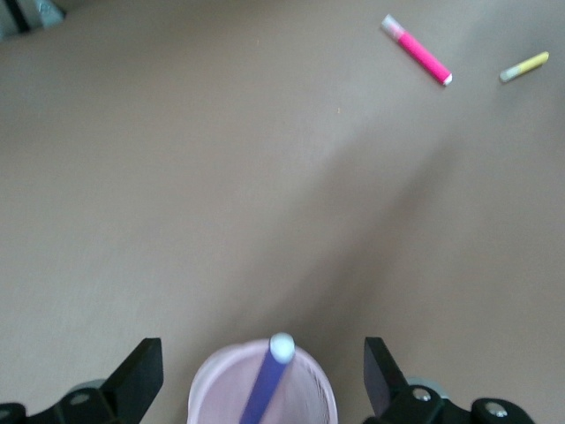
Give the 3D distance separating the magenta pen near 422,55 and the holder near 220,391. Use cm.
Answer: Around 52.0 cm.
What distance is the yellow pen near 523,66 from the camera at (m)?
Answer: Around 0.575 m.
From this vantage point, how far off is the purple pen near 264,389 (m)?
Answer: Around 0.212 m.
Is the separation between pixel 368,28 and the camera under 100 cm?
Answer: Yes.
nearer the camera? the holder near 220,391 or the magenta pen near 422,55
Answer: The holder.
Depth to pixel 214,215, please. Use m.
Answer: Around 0.337 m.
